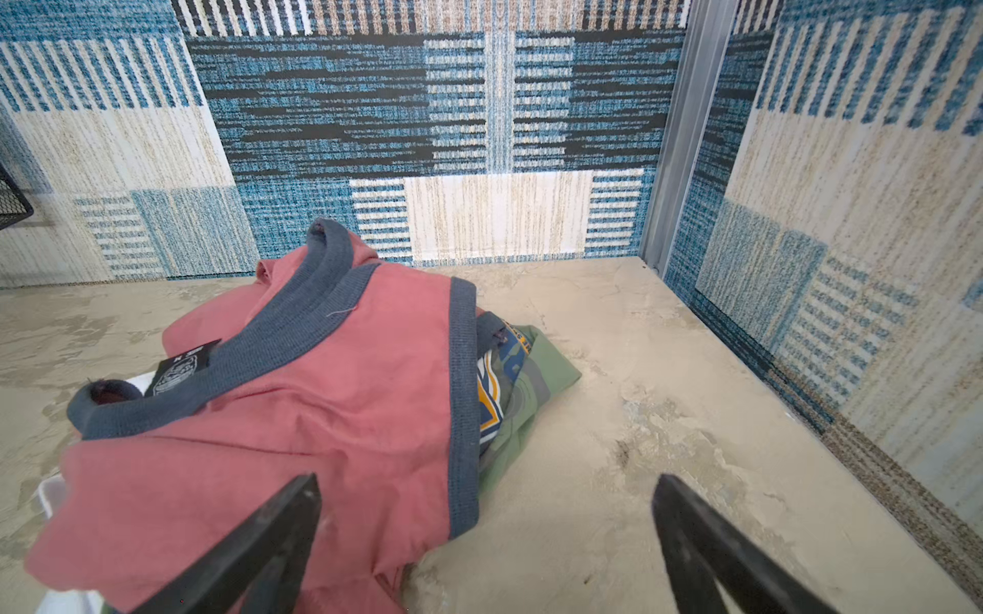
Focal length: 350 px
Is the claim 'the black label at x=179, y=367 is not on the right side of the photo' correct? Yes.
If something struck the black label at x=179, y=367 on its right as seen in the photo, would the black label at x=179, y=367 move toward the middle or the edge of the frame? The edge.
